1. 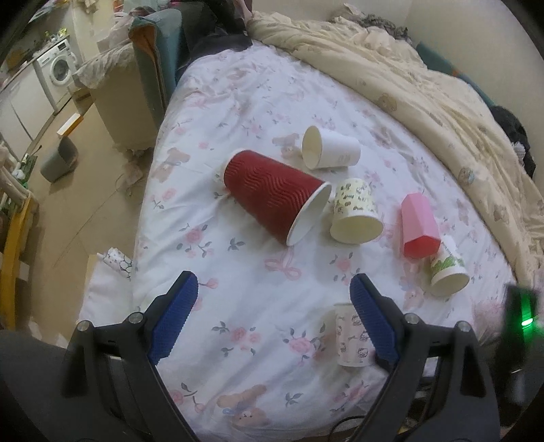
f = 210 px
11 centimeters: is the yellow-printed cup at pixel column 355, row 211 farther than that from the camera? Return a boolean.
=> true
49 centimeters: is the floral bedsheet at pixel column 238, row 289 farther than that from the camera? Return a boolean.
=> false
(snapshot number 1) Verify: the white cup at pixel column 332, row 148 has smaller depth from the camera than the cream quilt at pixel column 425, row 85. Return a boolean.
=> true
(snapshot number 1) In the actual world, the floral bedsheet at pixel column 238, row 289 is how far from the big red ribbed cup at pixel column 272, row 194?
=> 11.2 centimeters
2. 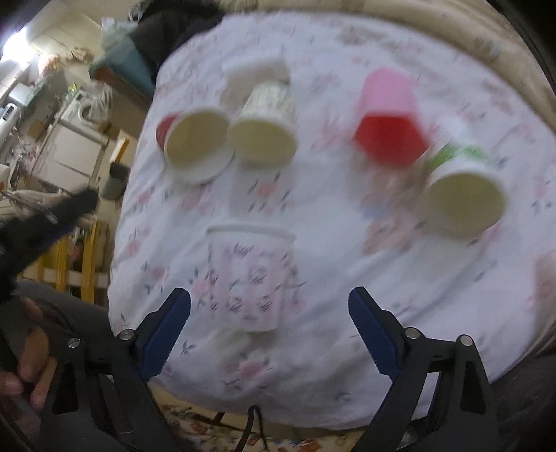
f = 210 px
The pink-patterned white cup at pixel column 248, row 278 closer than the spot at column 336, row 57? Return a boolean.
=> true
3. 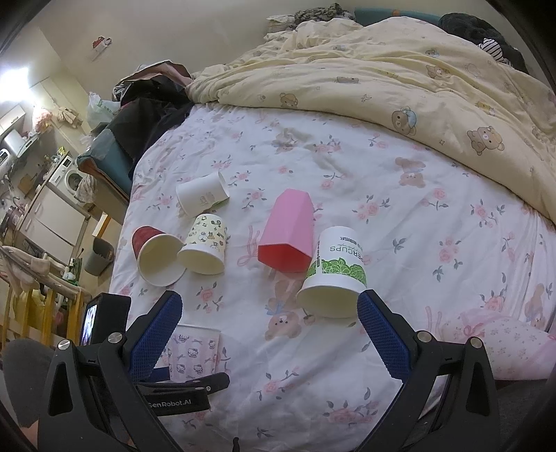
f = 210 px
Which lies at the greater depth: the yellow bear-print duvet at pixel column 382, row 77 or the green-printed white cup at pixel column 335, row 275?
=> the yellow bear-print duvet
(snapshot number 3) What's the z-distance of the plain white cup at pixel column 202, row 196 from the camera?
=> 35.6 centimeters
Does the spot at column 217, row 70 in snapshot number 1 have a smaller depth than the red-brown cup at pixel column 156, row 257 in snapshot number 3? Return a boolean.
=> false
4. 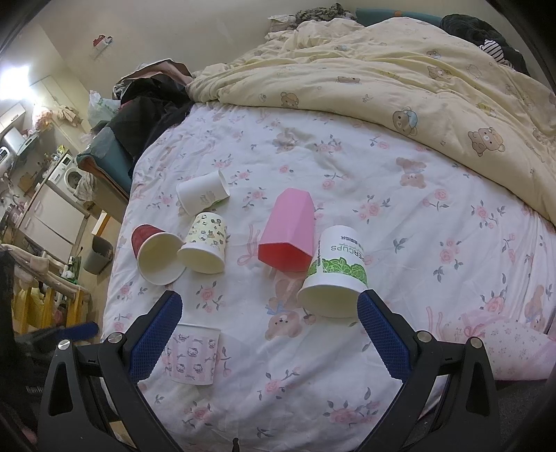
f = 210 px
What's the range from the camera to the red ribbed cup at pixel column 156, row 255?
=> 30.4 centimeters
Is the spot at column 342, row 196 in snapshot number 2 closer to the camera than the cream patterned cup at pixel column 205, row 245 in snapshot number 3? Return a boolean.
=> true
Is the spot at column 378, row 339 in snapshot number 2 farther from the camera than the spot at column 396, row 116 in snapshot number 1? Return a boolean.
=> false
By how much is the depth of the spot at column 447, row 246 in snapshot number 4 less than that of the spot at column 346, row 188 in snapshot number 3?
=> 11.4 centimeters
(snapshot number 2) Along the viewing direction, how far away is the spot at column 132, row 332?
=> 6.7 centimeters
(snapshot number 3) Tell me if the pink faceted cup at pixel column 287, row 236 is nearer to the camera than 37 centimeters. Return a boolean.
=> true
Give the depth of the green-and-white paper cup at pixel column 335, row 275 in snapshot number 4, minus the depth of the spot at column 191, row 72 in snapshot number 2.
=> -19.4 centimeters
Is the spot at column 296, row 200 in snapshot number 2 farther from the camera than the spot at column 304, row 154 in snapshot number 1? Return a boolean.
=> false
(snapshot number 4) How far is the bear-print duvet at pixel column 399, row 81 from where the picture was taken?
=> 33.4 centimeters
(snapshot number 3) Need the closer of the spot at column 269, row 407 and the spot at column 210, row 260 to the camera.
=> the spot at column 269, row 407
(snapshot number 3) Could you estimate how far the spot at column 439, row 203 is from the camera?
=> 22.2 centimeters
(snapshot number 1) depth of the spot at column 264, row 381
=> 17.3 centimeters
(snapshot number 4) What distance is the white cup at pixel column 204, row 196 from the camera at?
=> 35.6 centimeters
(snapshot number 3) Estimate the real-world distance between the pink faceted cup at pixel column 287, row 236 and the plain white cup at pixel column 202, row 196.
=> 19.6 centimeters
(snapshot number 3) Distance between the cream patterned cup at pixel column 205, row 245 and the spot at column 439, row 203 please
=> 32.5 centimeters
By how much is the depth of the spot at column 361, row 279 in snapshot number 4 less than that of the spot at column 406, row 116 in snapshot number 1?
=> 24.1 centimeters
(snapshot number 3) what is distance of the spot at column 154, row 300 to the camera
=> 31.3 centimeters
